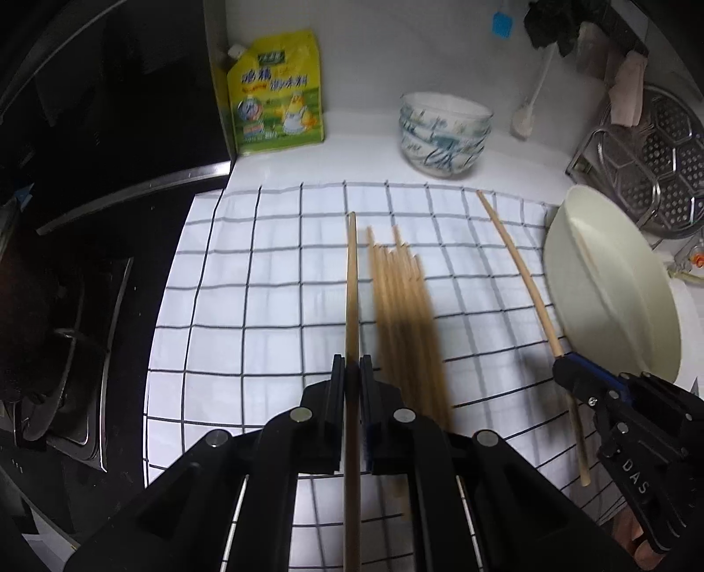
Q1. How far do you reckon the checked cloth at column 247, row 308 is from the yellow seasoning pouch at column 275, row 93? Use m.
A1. approximately 0.289 metres

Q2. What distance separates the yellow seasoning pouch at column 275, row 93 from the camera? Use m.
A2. approximately 0.276 metres

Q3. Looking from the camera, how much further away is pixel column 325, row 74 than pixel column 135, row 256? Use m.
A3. approximately 0.043 metres

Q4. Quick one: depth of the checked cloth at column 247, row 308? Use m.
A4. approximately 0.214 metres

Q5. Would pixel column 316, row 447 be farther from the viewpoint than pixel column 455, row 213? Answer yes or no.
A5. no

